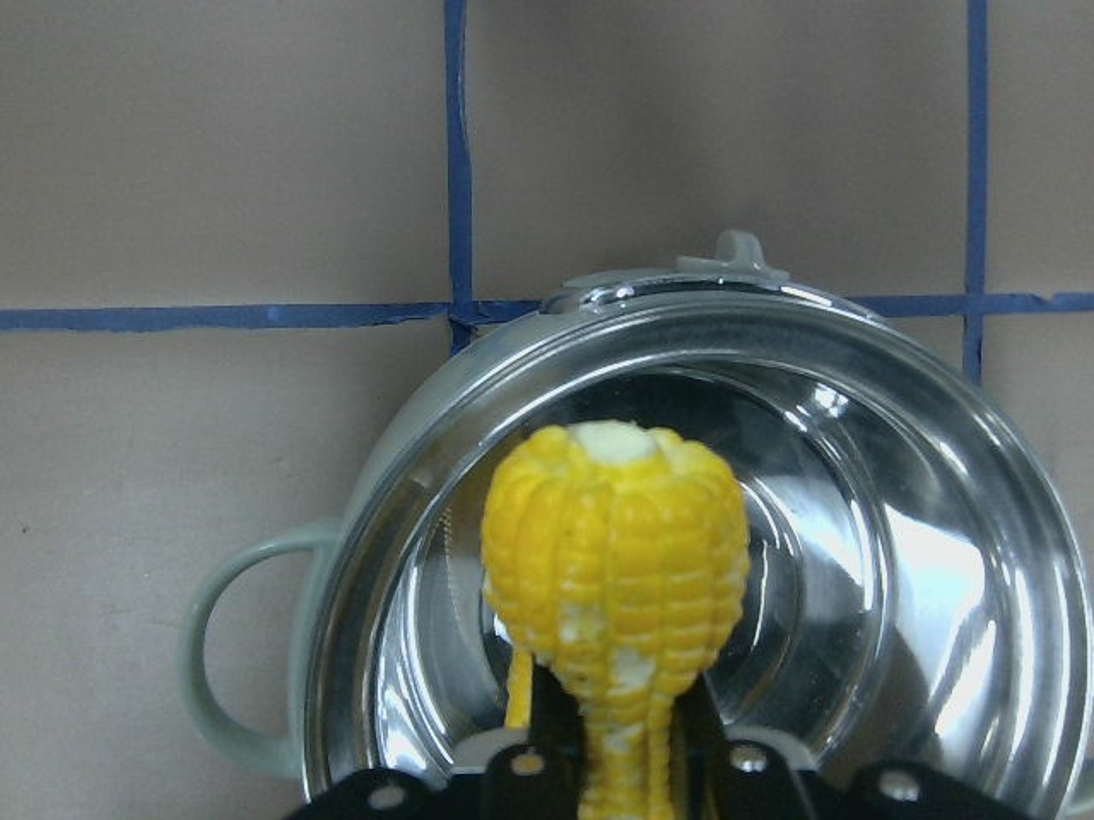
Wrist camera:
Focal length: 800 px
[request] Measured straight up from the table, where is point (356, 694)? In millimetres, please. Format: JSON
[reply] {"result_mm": 132}
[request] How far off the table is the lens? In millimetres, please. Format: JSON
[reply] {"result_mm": 347}
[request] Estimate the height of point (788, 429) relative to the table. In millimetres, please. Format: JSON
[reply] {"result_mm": 74}
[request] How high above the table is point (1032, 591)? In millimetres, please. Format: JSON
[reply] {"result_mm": 126}
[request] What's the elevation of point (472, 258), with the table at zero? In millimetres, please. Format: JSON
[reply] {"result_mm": 0}
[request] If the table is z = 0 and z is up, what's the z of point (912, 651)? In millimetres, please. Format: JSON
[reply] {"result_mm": 94}
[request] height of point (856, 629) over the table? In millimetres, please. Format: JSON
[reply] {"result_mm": 74}
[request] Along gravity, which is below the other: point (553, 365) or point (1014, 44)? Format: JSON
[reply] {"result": "point (1014, 44)"}
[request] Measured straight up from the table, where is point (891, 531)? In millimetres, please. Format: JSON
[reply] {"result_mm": 85}
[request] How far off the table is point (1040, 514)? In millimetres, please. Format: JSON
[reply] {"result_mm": 127}
